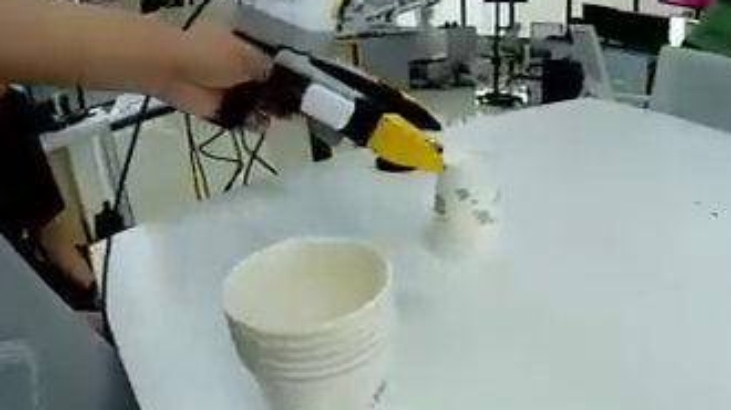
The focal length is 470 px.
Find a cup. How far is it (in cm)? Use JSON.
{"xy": [306, 302], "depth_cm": 22.4}
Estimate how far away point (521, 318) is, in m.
0.343
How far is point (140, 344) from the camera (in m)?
0.324
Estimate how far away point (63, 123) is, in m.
1.502
